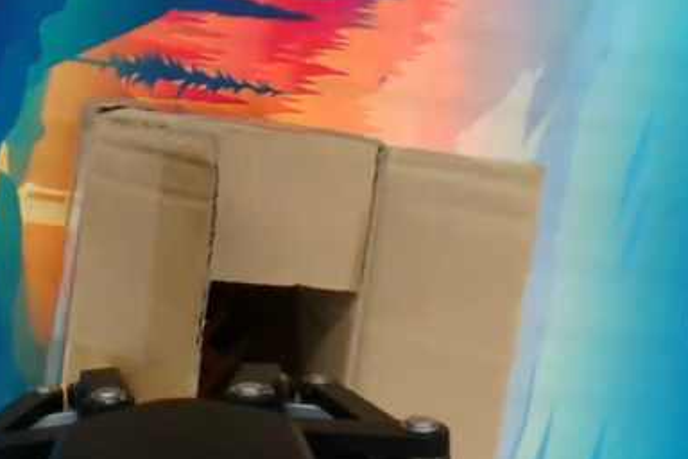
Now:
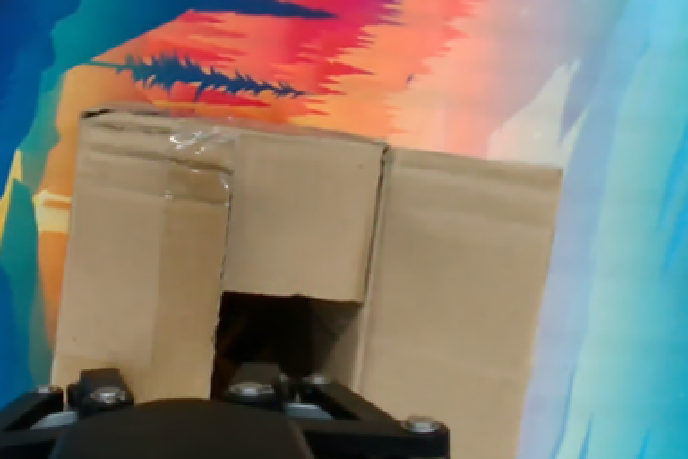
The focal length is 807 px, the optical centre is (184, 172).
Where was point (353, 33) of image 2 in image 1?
[330, 35]
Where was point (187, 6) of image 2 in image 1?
[170, 6]
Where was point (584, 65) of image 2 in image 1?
[549, 70]
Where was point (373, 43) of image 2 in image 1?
[348, 46]
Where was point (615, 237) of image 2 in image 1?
[576, 235]
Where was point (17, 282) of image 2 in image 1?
[1, 271]
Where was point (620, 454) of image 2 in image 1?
[579, 443]
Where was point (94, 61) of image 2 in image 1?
[79, 58]
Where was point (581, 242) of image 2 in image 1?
[544, 240]
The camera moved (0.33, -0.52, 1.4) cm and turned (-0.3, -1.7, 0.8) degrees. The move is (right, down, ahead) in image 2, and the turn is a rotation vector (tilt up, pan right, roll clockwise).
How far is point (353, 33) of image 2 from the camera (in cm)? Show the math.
Match in image 1: (330, 35)
Lens distortion: small
Without the rotation = (330, 35) rotated by (0.3, 1.7, -0.8) degrees = (353, 28)
Parallax in y = 28 - 33 = -5 px, too small to triangulate
Depth: about 41.8 cm
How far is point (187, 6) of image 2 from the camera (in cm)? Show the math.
Match in image 1: (170, 6)
Lens distortion: small
Without the rotation = (170, 6) rotated by (0.3, 1.7, -0.8) degrees = (192, 2)
Parallax in x = 192 - 187 = 5 px, too small to triangulate
Depth: about 41.0 cm
